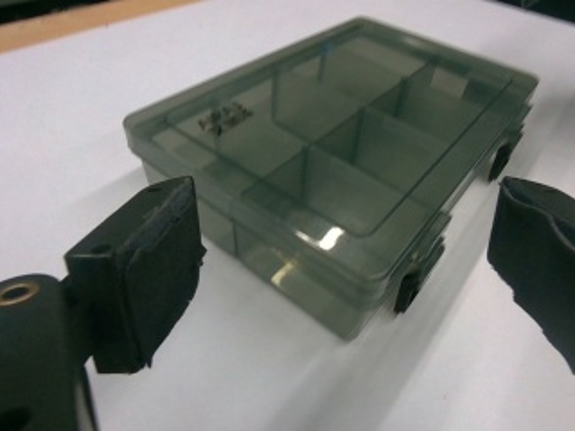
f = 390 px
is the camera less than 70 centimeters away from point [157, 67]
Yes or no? Yes
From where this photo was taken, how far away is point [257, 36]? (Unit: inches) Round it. Roughly 14 inches
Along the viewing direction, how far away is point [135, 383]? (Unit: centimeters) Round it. Roughly 14 centimeters
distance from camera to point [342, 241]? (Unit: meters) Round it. Roughly 0.13 meters
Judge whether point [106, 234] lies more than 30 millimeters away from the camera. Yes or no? Yes
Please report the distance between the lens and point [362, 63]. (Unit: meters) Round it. Roughly 0.25 meters
